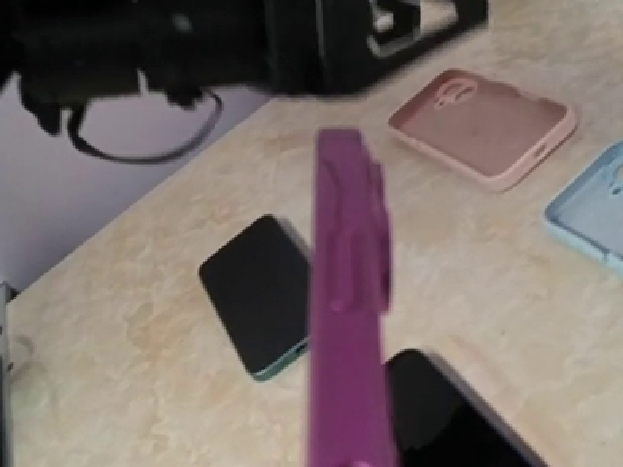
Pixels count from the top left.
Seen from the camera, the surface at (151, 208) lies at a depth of 74.3 cm.
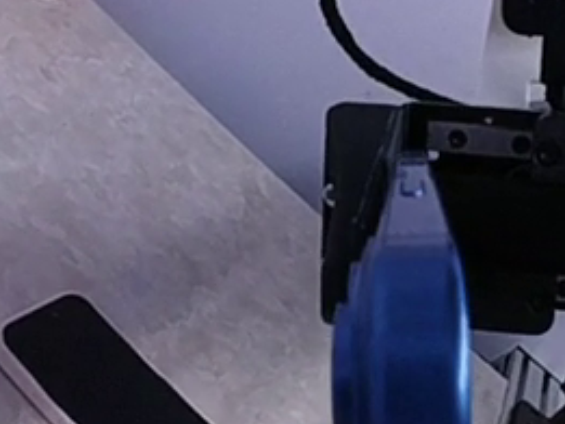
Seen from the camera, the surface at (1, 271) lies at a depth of 40.7 cm.
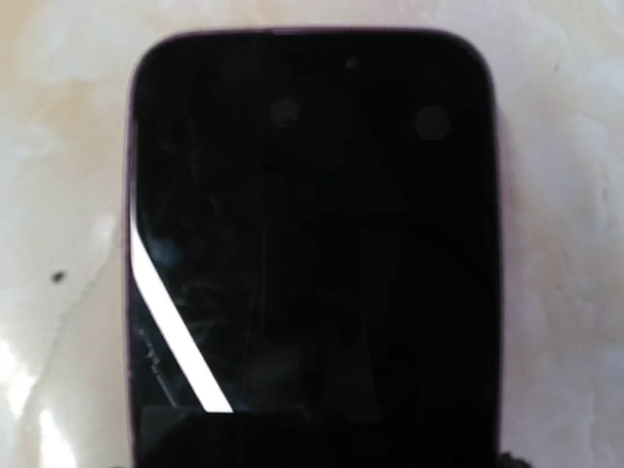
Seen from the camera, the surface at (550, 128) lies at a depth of 12.2 cm.
